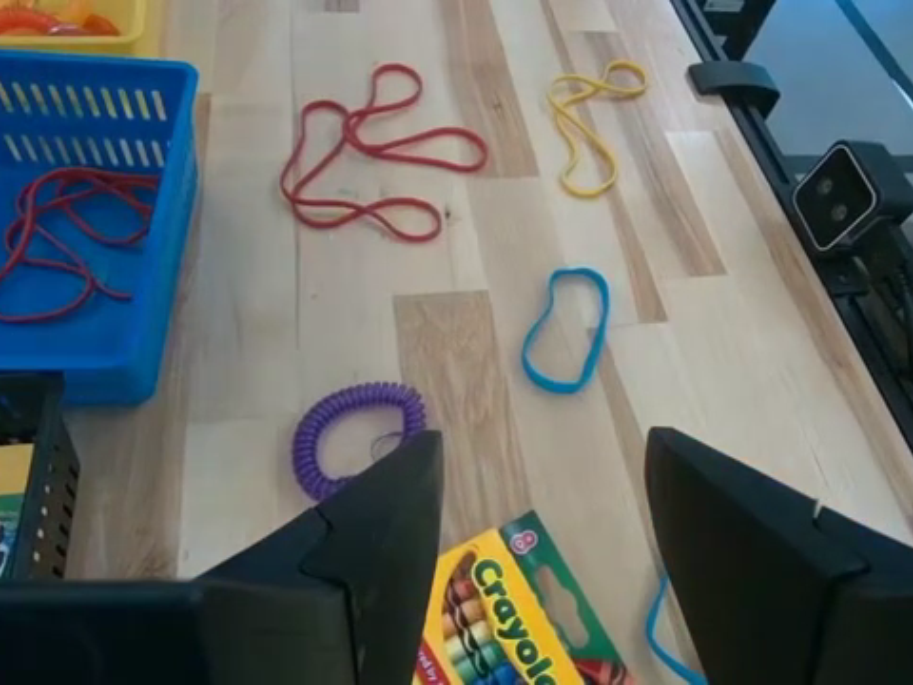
To bring the purple coil near (368, 396) and the gripper together by moving only the gripper, which way should it go in the camera view: left or right? Return JSON. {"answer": "left"}
When handing tools across in bottom-to-top image order, which of the purple coil near (368, 396) or the Crayola crayon pack near (499, 640) passes over last? Return JSON. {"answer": "the purple coil"}
